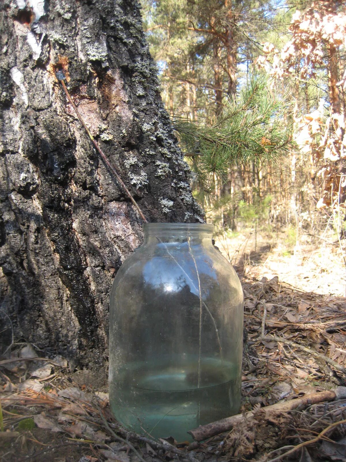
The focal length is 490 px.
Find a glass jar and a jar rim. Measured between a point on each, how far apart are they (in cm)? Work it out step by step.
Glass jar: at (176, 334), depth ≈ 58.0 cm
Jar rim: at (177, 228), depth ≈ 58.8 cm
Difference in the image plane ≈ 12.4 cm
Depth difference = 58.8 - 58.0 = 0.8 cm
Straight-line distance = √(difference in the image plane² + depth difference²) = √(12.4² + 0.8²) = 12.4 cm
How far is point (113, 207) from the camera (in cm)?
66.5
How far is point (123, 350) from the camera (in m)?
0.599
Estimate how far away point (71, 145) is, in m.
0.637
